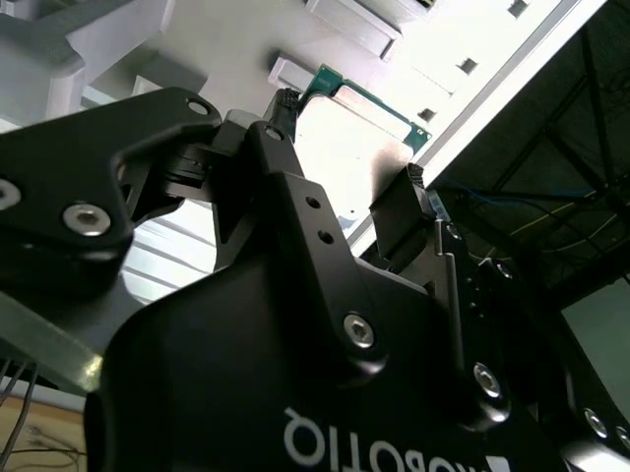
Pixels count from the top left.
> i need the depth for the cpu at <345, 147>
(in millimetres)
143 millimetres.
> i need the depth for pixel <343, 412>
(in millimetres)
65 millimetres.
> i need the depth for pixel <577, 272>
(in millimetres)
1425 millimetres.
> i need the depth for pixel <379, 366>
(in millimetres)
67 millimetres.
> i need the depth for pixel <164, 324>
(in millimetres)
61 millimetres.
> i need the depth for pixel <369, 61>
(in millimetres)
245 millimetres.
